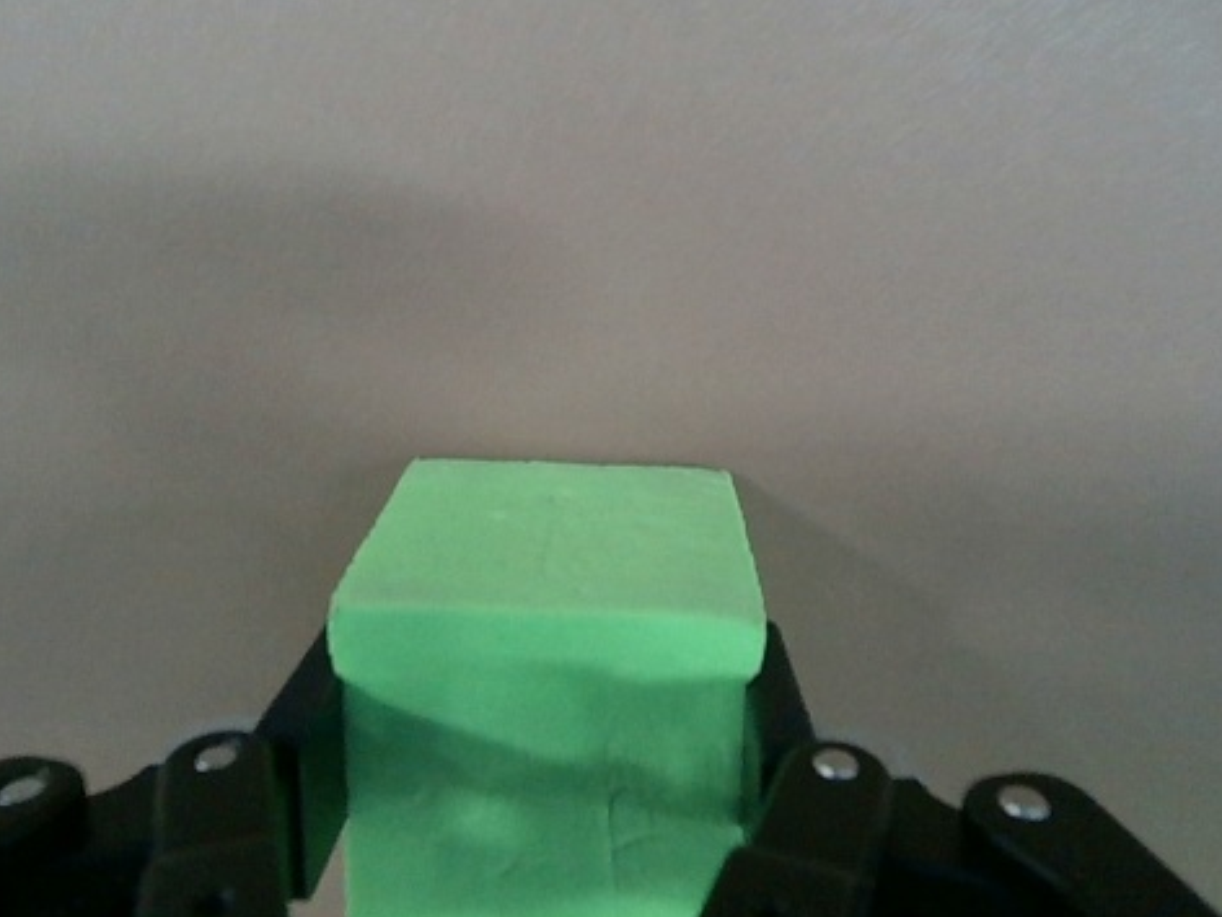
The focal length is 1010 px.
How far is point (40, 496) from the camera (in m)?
0.186
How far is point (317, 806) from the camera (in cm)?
12.7
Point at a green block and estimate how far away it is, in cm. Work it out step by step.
Position in the image: (547, 630)
Edges: (348, 695), (744, 695)
Apparent size = 744 - 348 = 396 px
Actual size ≈ 5.1 cm
Depth = focal length · actual size / apparent size = 1010 · 5.1 / 396 = 13.0 cm
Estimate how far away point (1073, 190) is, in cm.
17.6
